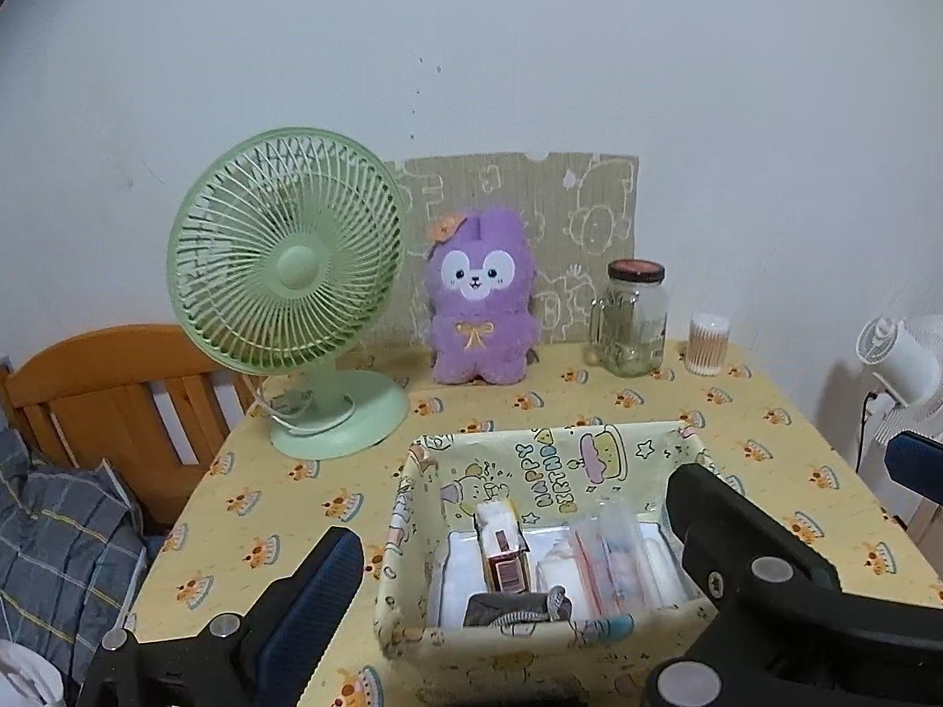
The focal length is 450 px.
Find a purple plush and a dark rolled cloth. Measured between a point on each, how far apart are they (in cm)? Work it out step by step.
Purple plush: at (479, 305), depth: about 52.4 cm
Dark rolled cloth: at (515, 608), depth: about 21.5 cm
Offset across the image: about 23.1 cm
Depth offset = 52.4 - 21.5 = 30.9 cm
Distance = sqrt(offset across the image^2 + depth offset^2) = sqrt(23.1^2 + 30.9^2) = 38.6 cm
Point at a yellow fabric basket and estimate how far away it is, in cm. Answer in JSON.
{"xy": [533, 644], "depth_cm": 17.3}
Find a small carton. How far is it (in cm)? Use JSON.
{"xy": [504, 549], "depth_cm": 23.6}
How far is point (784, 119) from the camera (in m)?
0.514
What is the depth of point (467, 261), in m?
0.526
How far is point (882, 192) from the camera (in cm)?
57.8
